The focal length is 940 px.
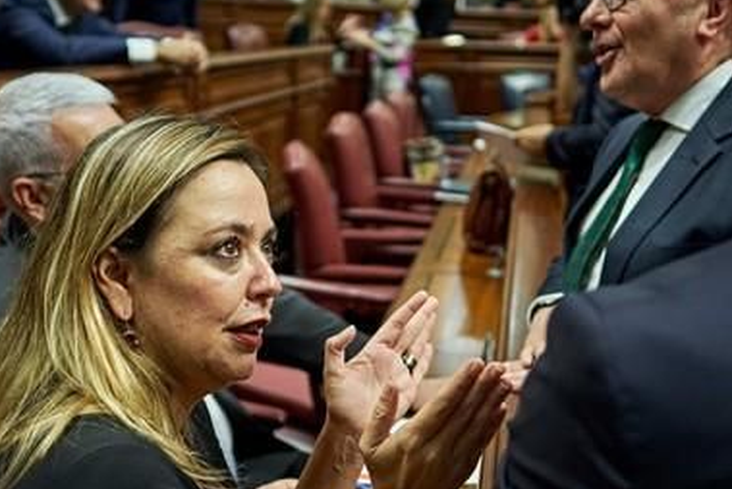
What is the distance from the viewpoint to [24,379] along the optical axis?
1.00m

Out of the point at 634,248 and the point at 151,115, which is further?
the point at 634,248

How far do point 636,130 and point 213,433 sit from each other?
0.97 metres

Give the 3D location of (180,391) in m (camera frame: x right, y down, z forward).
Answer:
(-0.23, 0.18, 1.15)

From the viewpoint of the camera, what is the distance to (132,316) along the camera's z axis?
1094 millimetres

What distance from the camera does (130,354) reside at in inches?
41.6

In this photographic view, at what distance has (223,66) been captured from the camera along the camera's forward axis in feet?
14.2

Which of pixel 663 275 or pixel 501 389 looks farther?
pixel 501 389

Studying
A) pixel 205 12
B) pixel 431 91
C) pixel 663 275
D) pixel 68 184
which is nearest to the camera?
pixel 663 275

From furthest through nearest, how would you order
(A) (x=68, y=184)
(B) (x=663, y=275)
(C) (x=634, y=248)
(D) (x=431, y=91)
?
(D) (x=431, y=91) → (C) (x=634, y=248) → (A) (x=68, y=184) → (B) (x=663, y=275)

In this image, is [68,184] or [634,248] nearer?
[68,184]

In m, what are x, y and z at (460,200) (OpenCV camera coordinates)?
(0.36, -0.17, 3.64)

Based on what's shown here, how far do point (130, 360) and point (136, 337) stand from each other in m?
0.07

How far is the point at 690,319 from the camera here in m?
0.52

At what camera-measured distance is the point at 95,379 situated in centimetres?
98

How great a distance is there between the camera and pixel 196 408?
135 cm

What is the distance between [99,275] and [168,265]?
8cm

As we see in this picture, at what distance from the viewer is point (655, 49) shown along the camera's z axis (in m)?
1.60

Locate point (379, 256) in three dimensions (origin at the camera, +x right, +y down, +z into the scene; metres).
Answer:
(0.05, 0.05, 3.70)

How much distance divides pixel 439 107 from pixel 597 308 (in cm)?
645

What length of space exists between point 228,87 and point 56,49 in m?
1.46

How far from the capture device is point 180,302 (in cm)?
109

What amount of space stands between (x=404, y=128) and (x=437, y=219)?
255cm
